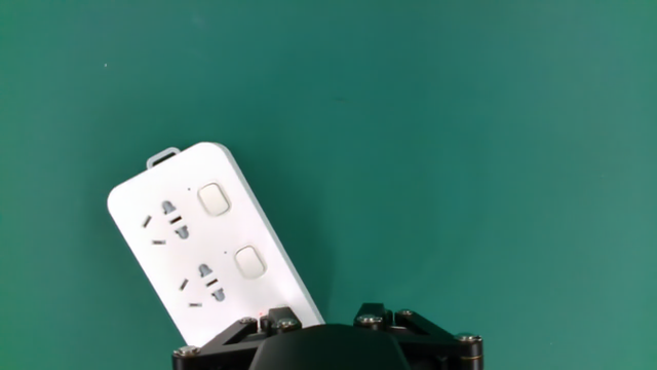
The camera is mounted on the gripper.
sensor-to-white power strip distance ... 11 in
